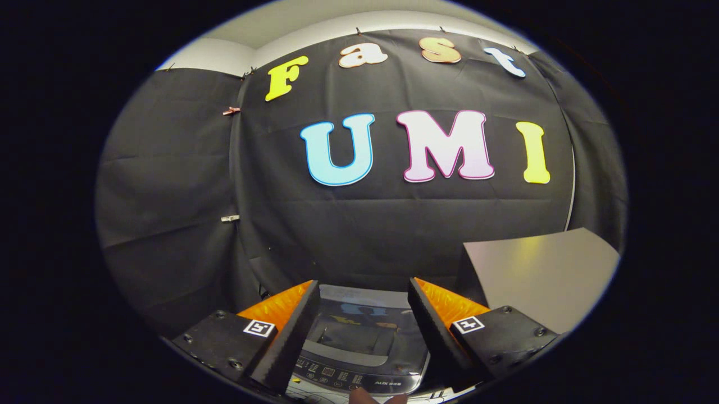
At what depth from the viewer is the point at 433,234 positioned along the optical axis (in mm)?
660

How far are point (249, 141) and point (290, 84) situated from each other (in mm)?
419

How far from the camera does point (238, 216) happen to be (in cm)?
86.2

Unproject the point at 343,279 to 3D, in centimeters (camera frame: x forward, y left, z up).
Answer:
(81.1, 10.1, -37.5)

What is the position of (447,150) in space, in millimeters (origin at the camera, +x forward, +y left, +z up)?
(588, -299, 249)

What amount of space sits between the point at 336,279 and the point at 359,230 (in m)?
0.322

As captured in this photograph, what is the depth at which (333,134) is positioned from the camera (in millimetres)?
682

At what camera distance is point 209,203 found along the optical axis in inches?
28.09

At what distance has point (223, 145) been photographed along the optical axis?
763 mm

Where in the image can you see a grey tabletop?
[539,269]

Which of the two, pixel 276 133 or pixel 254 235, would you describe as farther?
pixel 254 235

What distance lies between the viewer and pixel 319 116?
26.80 inches

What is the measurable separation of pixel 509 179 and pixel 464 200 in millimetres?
222

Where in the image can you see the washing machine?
[359,342]

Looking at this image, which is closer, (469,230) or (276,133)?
(469,230)

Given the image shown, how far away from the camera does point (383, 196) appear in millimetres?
684

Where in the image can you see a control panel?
(342,379)

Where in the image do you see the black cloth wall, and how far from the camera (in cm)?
[393, 224], 69.4 cm

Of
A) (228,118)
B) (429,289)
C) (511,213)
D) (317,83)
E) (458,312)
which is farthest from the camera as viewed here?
(228,118)

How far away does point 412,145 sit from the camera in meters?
0.619

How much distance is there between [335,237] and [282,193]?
1.114ft
